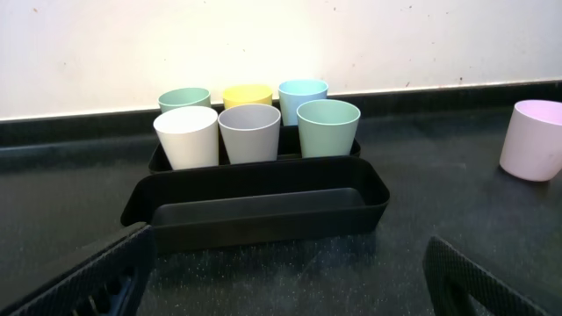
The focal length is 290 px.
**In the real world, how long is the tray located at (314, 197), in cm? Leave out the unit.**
25.9

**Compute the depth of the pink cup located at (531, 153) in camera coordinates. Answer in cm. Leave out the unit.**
34.0

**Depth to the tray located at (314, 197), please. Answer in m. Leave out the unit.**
0.339

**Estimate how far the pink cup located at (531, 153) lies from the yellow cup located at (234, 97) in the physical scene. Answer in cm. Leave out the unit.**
38.1

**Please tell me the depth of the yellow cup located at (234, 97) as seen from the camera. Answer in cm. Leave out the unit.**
40.6

